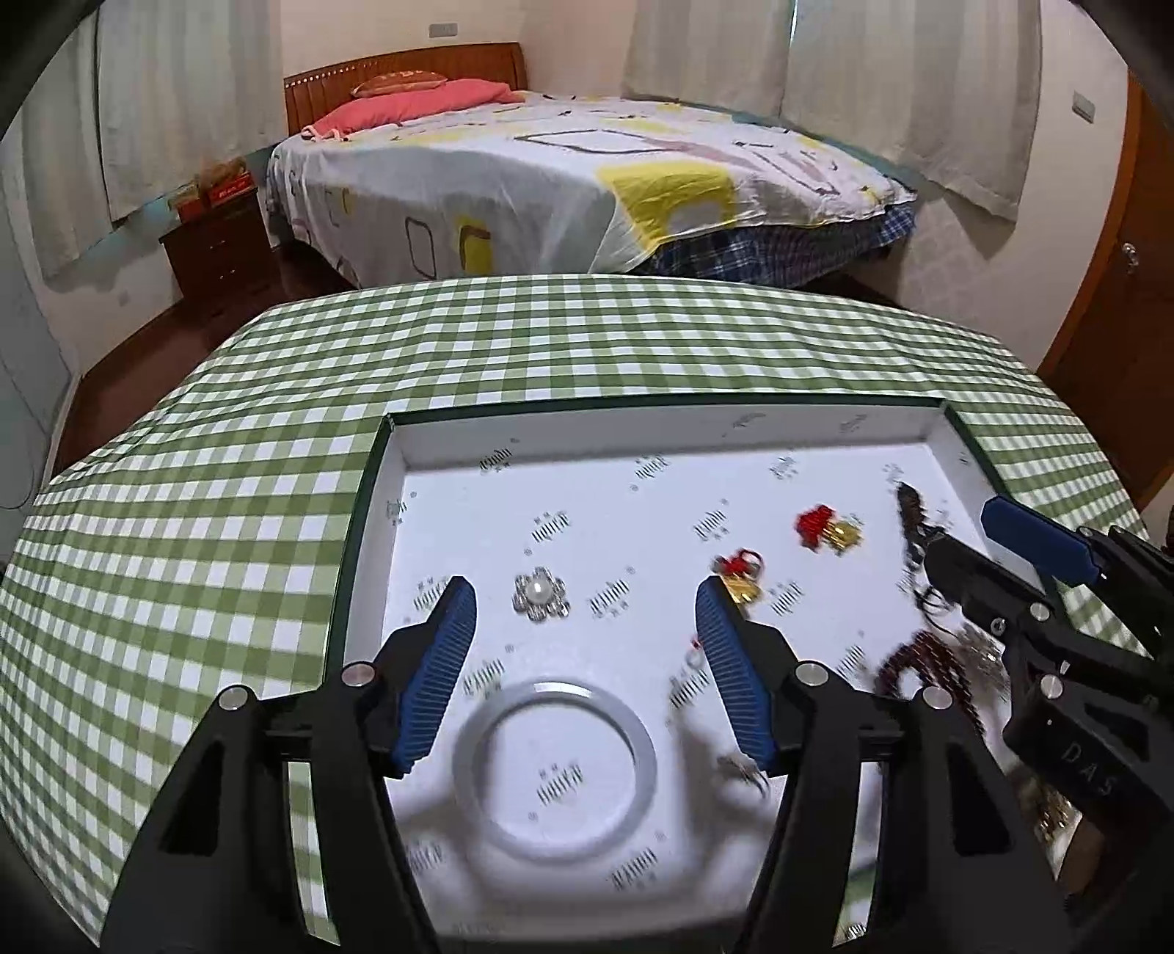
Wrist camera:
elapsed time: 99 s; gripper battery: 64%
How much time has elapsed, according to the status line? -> The elapsed time is 99 s.
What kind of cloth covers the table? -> The table is covered with a green and white checked cloth.
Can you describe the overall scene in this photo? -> Black gripper fingers with blue ribbed pads reach over a shallow white box holding small pieces of jewellery and a pale ring-shaped bangle. A second gripper comes in from the right. Behind the table is a bedroom with a bed, light curtains and a wooden door.
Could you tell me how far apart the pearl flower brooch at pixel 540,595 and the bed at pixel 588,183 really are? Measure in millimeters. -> 391 millimetres
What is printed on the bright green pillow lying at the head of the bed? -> There is no bright green pillow visible there; the pillows at the head of the bed are pinkish-red and orange-red.
